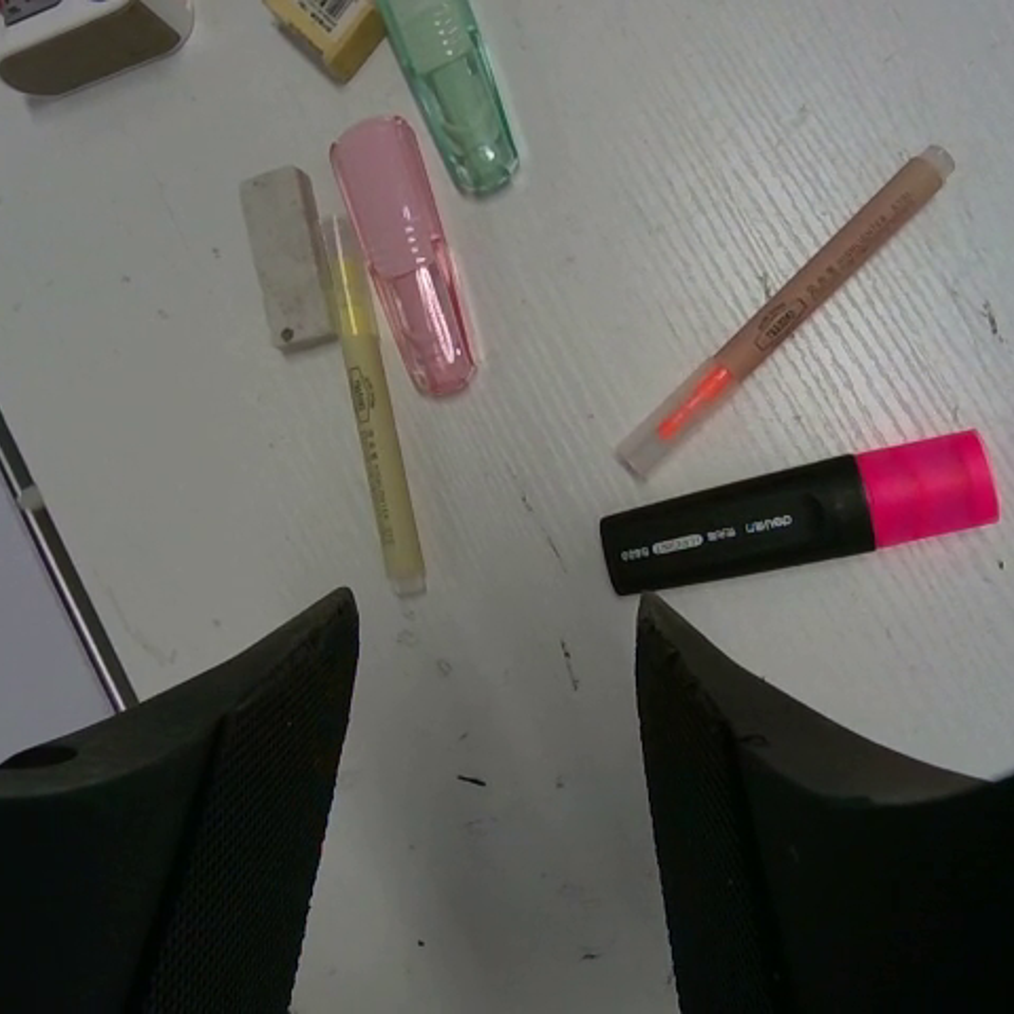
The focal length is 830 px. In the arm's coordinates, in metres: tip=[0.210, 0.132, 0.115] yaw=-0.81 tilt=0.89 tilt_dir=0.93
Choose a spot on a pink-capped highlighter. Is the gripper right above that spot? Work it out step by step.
Pink-capped highlighter: pixel (374, 157)
Spot straight below the gripper: (577, 570)
Gap right in the picture ≈ -0.060 m
Gap up in the picture ≈ 0.125 m
Picture right, in the arm's axes = (cos(yaw), sin(yaw)) = (cos(-0.81), sin(-0.81)) = (0.689, -0.724)
Picture up, in the arm's axes = (-sin(yaw), cos(yaw)) = (0.724, 0.689)
Move = gap right × picture right + gap up × picture up = -0.060 × (0.689, -0.724) + 0.125 × (0.724, 0.689) = (0.049, 0.130) m
New position = tip + move = (0.210, 0.132) + (0.049, 0.130) = (0.259, 0.262) m
Distance to move = √(0.049² + 0.130²) = 0.139 m
Lined up (within 0.02 m)? 0.139 ≥ 0.02, so no
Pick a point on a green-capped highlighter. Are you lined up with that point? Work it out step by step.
Green-capped highlighter: pixel (436, 36)
Spot straight below the gripper: (577, 570)
Gap right in the picture ≈ -0.041 m
Gap up in the picture ≈ 0.158 m
Picture right, in the arm's axes = (cos(yaw), sin(yaw)) = (cos(-0.81), sin(-0.81)) = (0.689, -0.724)
Picture up, in the arm's axes = (-sin(yaw), cos(yaw)) = (0.724, 0.689)
Move = gap right × picture right + gap up × picture up = -0.041 × (0.689, -0.724) + 0.158 × (0.724, 0.689) = (0.086, 0.139) m
New position = tip + move = (0.210, 0.132) + (0.086, 0.139) = (0.296, 0.271) m
Distance to move = √(0.086² + 0.139²) = 0.163 m
Lined up (within 0.02 m)? 0.163 ≥ 0.02, so no
